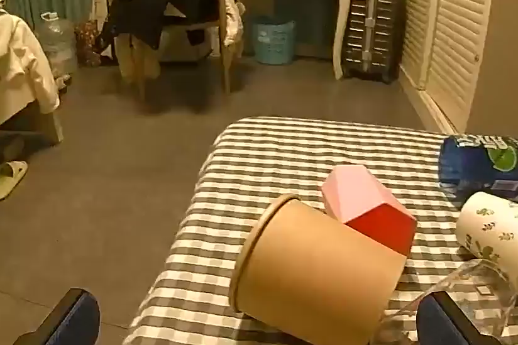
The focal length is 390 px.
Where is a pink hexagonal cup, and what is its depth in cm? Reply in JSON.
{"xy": [357, 199], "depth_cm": 28.8}
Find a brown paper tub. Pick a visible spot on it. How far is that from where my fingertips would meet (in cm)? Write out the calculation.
Where the fingertips would meet: pixel (256, 284), depth ≈ 13.1 cm
Brown paper tub: pixel (308, 276), depth ≈ 20.7 cm
Forward = object depth - fingertip depth = 20.7 - 13.1 = 7.6 cm
Right of the fingertips ≈ 2.8 cm
Down from the fingertips ≈ 1.6 cm
Distance = √(forward² + right² + down²) = √(7.6² + 2.8² + 1.6²) = 8.3 cm
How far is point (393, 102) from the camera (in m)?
2.014
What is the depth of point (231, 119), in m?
1.769
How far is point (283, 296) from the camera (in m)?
0.210
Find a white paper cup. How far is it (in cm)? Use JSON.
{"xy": [517, 236], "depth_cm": 24.3}
